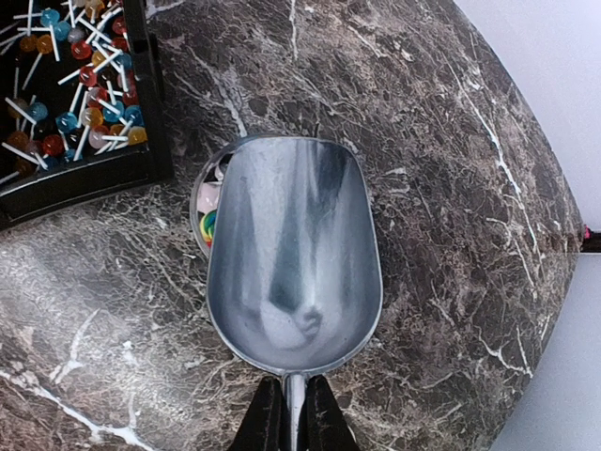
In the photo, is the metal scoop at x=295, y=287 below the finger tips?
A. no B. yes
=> A
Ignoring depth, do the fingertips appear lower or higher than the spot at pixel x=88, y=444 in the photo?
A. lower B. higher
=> B
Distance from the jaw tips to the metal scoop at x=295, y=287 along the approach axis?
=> 2.8 centimeters
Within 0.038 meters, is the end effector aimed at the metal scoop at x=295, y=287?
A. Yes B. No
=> A
